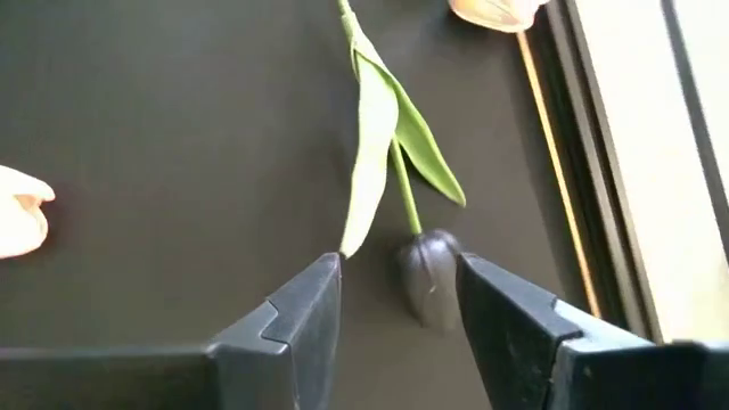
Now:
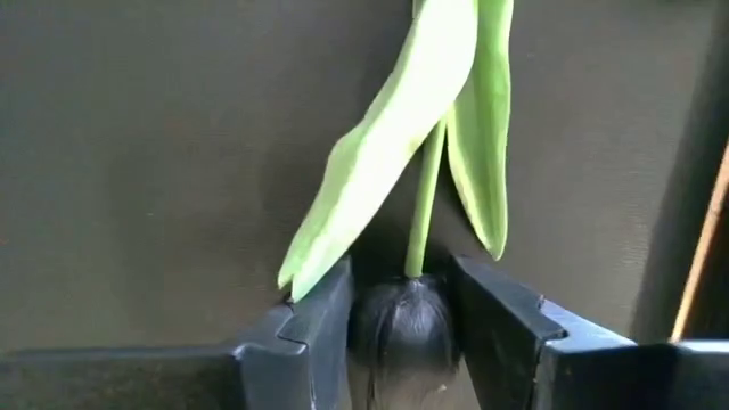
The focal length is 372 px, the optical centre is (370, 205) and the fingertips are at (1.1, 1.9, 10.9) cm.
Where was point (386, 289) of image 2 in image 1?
[405, 245]
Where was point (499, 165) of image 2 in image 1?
[437, 154]
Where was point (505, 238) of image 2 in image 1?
[462, 193]
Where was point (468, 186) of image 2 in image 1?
[426, 167]
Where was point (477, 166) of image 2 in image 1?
[426, 156]
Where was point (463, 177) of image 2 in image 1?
[421, 164]
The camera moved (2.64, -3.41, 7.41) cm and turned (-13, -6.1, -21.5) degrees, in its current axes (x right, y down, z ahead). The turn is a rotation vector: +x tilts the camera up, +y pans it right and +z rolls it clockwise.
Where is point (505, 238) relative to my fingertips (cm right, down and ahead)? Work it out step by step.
In image 1: (462, 193)
Lens distortion: small
With the camera's turn undone = (462, 193) rotated by (13, 6.1, 21.5) degrees = (521, 151)
Parallax in y = 151 - 238 = -87 px
Pixels from centre = 151 - 205 = -54 px
Depth = (focal length * move down - pixels from centre * move ahead) / parallax = (372 * (-3.41) - (-54) * 7.41) / (-87) = (-1268.52 - (-400.14)) / (-87) = -868.38 / (-87) = 10.0 cm
Right of the camera = (x - centre x) * depth / focal length = (505 - 370) * 10.0 / 372 = 3.6 cm
Down from the camera = (y - centre y) * depth / focal length = (238 - 205) * 10.0 / 372 = 0.9 cm
Offset = (right, down, depth) - fingertips = (3.6, 0.9, 10.0) - (1.1, 1.9, 10.9) = (2.5, -1.0, -0.9) cm
If I closed now, would that point be between the fingertips? maybe
